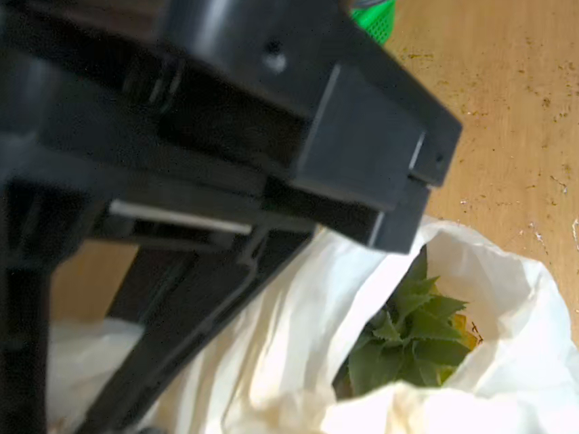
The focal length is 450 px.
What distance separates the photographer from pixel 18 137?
0.06 m

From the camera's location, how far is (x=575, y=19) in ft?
1.72

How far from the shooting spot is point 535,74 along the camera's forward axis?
1.687ft

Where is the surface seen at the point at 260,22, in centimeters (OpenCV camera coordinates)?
(-0.3, -2.0, 5.0)

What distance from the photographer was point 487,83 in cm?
53.2

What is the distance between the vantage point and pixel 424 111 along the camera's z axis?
0.251ft

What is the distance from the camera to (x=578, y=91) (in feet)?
1.59

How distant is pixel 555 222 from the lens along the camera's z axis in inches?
17.28

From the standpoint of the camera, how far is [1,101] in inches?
2.43

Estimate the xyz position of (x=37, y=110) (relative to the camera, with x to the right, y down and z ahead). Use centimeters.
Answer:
(-3.0, -1.2, 6.2)

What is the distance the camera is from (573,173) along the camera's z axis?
0.45 meters
